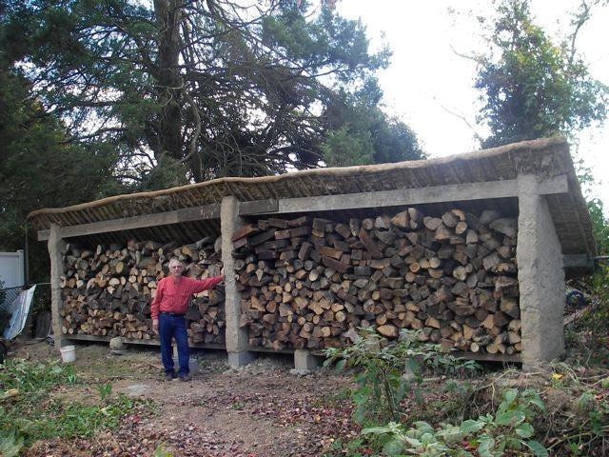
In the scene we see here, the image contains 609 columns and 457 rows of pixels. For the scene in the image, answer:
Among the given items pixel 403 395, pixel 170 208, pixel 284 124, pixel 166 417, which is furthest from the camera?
pixel 284 124

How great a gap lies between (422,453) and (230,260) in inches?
177

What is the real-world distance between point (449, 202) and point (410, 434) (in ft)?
10.1

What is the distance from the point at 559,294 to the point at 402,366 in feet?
7.62

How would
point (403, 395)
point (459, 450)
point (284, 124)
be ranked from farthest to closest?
point (284, 124)
point (403, 395)
point (459, 450)

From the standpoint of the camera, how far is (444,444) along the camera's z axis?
2.79m

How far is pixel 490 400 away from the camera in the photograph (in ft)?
12.3

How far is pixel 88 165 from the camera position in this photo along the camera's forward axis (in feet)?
29.6

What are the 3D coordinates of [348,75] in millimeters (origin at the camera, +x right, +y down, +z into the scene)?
(882, -3043, 11453)

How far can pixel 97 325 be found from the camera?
8.67 m

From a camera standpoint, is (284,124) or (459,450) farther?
(284,124)

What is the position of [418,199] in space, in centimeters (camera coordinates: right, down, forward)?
(107, -27, 543)

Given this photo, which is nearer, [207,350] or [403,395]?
[403,395]

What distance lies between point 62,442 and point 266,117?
8530 millimetres

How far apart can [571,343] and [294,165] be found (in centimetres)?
733

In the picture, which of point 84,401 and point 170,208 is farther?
point 170,208

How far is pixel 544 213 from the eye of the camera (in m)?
5.13

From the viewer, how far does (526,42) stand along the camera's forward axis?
525 inches

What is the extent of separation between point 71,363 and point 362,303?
433cm

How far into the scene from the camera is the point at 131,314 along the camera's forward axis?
8164mm

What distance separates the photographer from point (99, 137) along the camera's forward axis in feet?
32.6

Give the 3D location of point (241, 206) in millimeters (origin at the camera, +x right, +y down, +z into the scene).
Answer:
(-743, -263, 6750)

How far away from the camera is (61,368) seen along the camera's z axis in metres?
6.28
